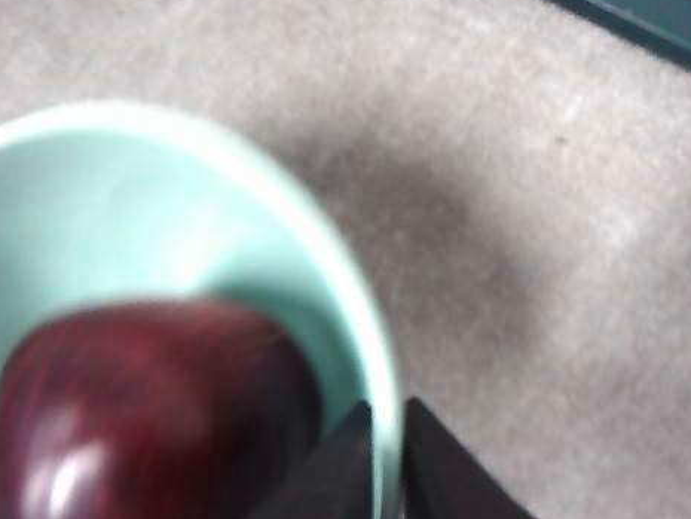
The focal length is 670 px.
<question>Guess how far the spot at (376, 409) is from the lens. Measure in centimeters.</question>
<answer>Estimated at 11.3 centimetres.</answer>
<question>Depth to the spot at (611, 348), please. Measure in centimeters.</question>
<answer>It's about 14.8 centimetres away.</answer>
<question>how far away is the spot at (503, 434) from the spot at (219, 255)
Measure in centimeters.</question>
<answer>It's about 7.8 centimetres.</answer>
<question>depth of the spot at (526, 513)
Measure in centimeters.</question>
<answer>Roughly 8.1 centimetres from the viewpoint.</answer>
